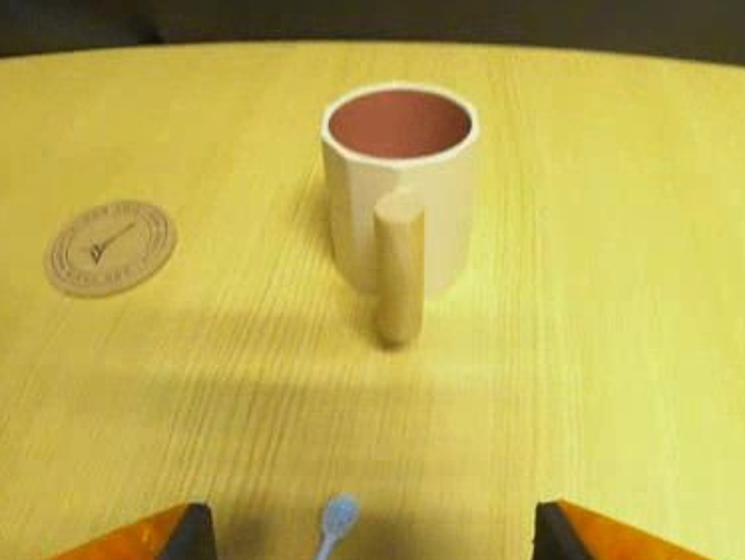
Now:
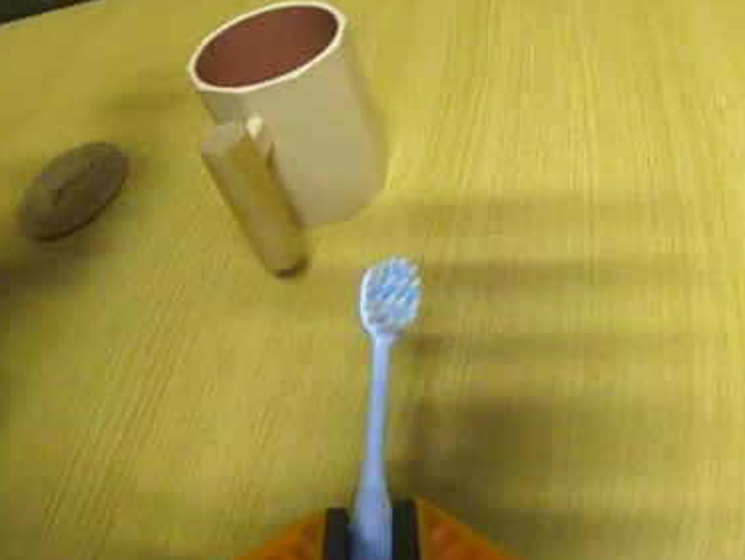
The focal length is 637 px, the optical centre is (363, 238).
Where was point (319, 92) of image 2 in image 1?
[458, 173]
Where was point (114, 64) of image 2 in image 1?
[134, 120]
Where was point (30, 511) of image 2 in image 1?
out of view
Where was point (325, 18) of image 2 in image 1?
[449, 104]
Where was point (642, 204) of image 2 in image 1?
[689, 289]
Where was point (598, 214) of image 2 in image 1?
[657, 297]
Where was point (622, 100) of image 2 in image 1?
[654, 201]
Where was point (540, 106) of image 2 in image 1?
[588, 202]
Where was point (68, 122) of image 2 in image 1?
[87, 175]
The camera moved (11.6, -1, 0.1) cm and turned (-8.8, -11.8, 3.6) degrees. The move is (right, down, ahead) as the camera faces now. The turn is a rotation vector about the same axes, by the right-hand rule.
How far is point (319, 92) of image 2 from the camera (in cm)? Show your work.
Same point in image 1: (458, 173)
Lens distortion: too large to triangulate
Depth by eye ≈ 26.9 cm
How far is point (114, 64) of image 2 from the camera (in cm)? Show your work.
Same point in image 1: (134, 120)
Lens distortion: too large to triangulate
Depth by eye ≈ 50.3 cm
